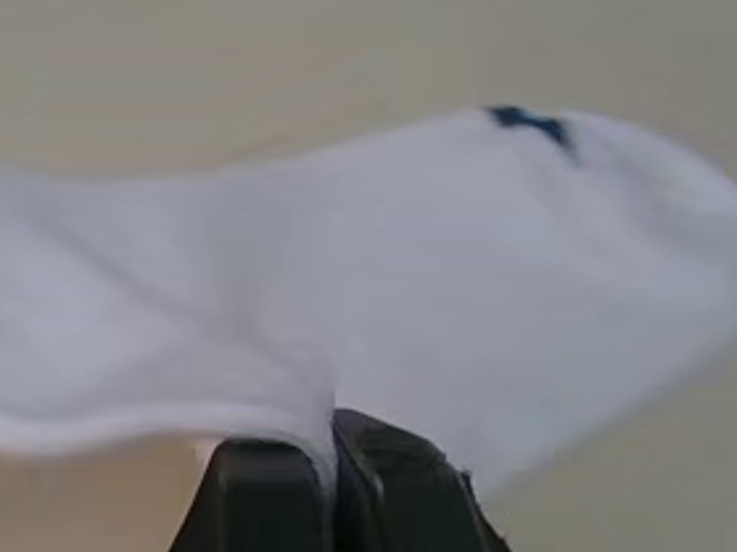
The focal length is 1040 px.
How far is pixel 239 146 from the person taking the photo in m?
0.238

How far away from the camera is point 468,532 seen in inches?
2.83

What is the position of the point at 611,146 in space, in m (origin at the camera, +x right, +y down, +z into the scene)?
(0.054, -0.029, 0.250)

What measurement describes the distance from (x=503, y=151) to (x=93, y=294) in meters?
0.132

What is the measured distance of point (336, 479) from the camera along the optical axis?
0.080 metres

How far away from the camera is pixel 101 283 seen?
132 mm

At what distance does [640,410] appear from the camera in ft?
0.621

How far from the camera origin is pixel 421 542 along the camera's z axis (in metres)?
0.070

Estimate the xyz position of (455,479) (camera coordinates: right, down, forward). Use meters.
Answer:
(0.006, 0.015, 0.078)

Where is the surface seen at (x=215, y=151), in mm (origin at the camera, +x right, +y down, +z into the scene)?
(-35, -28, 234)

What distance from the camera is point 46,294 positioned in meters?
0.124

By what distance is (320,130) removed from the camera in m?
0.250

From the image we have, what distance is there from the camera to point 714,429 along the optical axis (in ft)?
0.646
